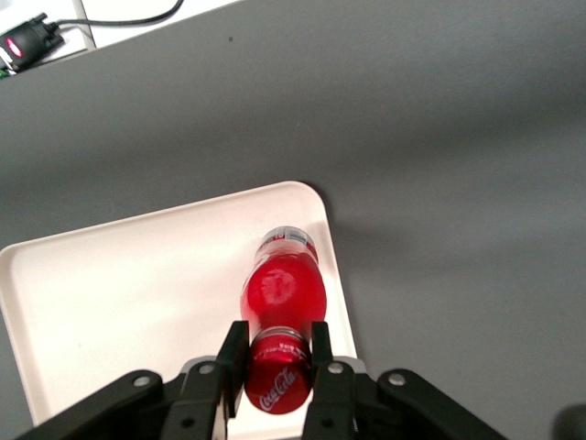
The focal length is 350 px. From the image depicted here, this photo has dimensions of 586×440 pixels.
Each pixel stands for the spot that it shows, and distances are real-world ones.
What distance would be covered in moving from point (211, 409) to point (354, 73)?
33.5 cm

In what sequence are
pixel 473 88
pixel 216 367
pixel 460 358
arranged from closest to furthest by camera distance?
pixel 216 367, pixel 473 88, pixel 460 358

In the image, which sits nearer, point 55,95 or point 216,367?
point 216,367

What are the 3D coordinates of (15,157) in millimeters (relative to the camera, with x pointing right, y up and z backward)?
(-311, 70, -385)

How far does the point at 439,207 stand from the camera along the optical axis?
1.165ft

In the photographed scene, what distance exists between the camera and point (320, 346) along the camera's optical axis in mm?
125

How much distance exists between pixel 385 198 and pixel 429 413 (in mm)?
287

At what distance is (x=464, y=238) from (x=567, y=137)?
0.138 meters

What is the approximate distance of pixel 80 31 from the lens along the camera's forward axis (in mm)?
378

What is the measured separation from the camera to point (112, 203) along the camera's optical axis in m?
0.381

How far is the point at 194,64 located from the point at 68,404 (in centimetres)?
41.0

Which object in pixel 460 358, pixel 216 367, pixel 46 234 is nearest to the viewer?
pixel 216 367

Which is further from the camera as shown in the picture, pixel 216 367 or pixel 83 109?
pixel 83 109

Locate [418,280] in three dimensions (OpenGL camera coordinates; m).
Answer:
(0.126, -0.062, -0.363)

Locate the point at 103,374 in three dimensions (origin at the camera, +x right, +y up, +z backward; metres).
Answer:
(-0.221, -0.176, -0.399)

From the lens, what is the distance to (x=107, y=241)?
1.262ft

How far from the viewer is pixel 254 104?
360mm

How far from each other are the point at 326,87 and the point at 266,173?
0.105m

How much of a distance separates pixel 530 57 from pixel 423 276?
236mm

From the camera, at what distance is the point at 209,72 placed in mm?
360

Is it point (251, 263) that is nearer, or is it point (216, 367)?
point (216, 367)

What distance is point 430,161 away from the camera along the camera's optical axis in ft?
1.154

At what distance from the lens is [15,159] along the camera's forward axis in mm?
385
